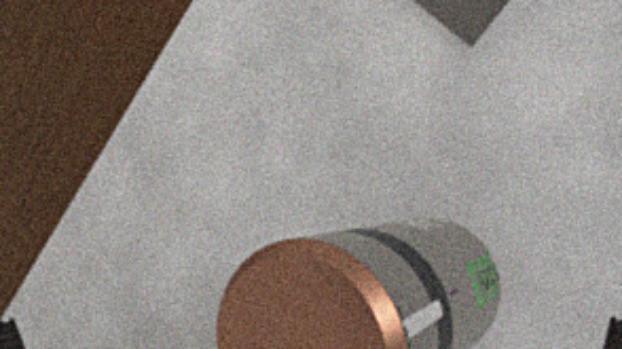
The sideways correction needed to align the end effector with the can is 0.6cm right.
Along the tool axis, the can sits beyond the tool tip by 4.1cm.
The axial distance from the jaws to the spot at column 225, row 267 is 19.6cm.
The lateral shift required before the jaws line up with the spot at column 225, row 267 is 7.2cm left.
